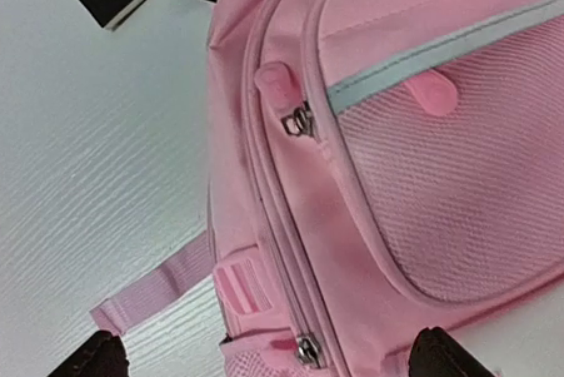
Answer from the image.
> Should a centred tool travel away from or towards the left side of the frame to grab the pink fabric at (146, 297)?
towards
> After flipping this image so top swaps with bottom, is the bag at (447, 44) on the right or left?
right
